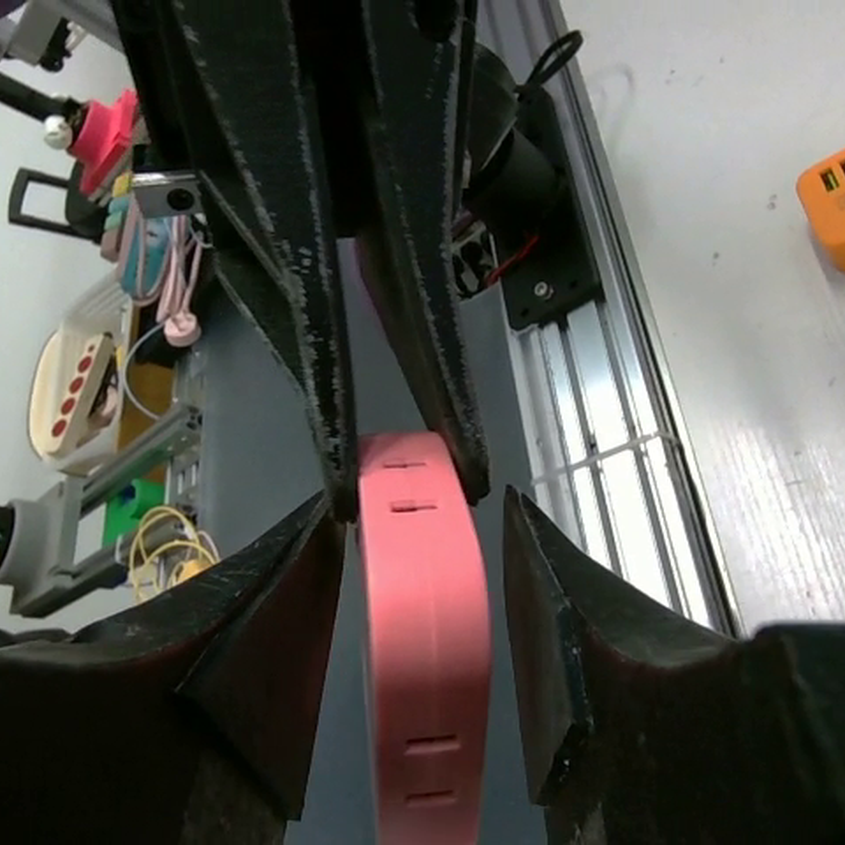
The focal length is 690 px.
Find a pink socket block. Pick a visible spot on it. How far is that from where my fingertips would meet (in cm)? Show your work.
Where the fingertips would meet: pixel (420, 505), depth ≈ 14.9 cm
Pink socket block: pixel (425, 571), depth ≈ 10.3 cm
Forward = object depth - fingertip depth = 10.3 - 14.9 = -4.6 cm
Right of the fingertips ≈ 0.2 cm
Down from the fingertips ≈ 0.4 cm
Total distance = √(forward² + right² + down²) = √((-4.6)² + 0.2² + 0.4²) = 4.6 cm
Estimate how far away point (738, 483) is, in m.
0.358
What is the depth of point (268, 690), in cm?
9.1
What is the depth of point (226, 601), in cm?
8.7
